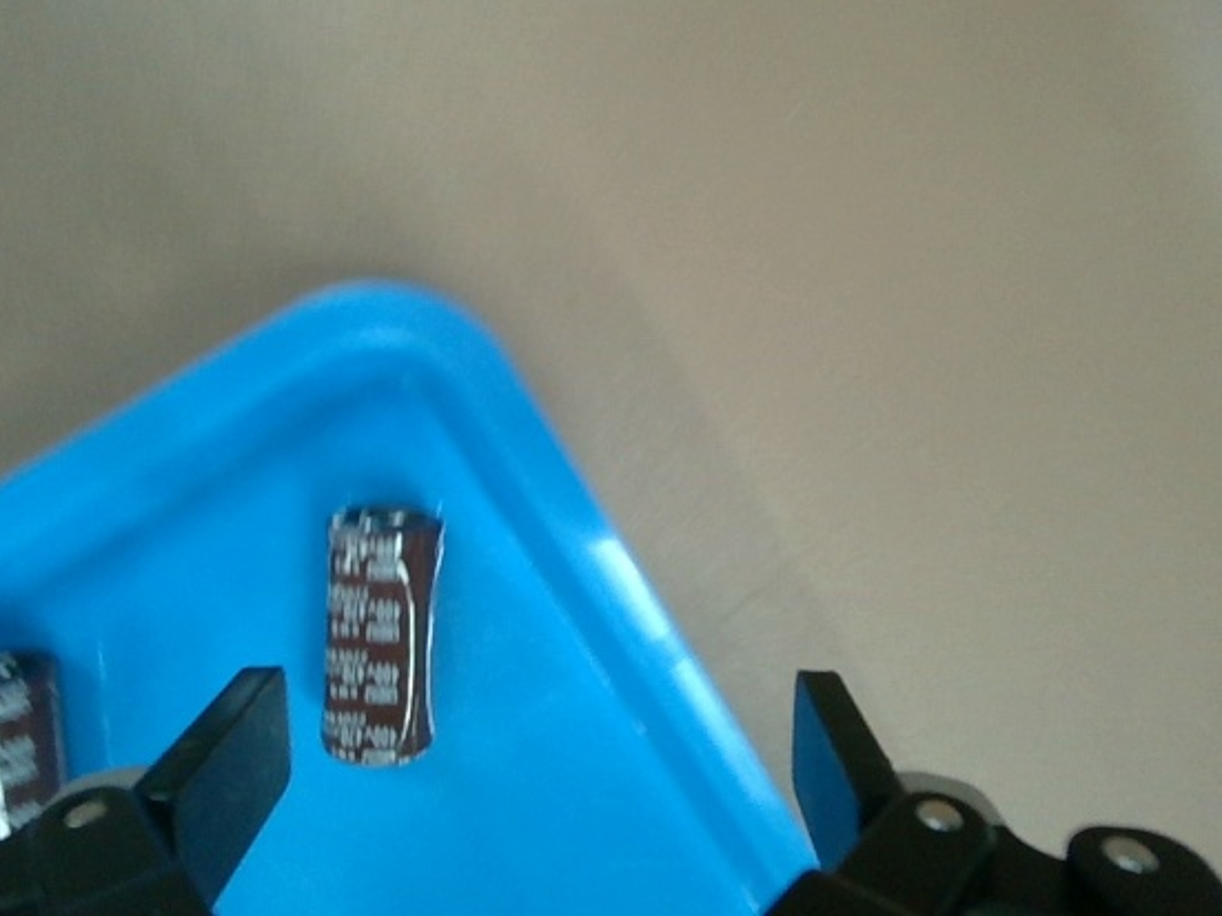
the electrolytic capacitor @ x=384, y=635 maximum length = 6.6 cm
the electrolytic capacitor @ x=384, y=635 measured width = 2.6 cm
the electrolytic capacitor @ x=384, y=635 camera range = 21.6 cm
